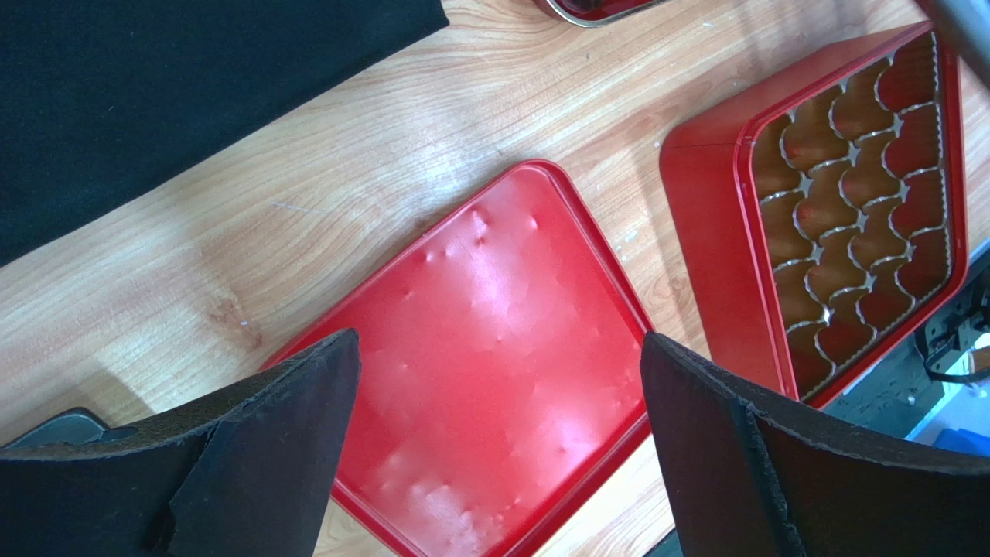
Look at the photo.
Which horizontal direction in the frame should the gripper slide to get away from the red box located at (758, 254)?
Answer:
left
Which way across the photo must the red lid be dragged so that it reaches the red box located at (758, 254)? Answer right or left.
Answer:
right
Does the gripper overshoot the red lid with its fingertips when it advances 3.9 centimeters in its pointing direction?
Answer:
no
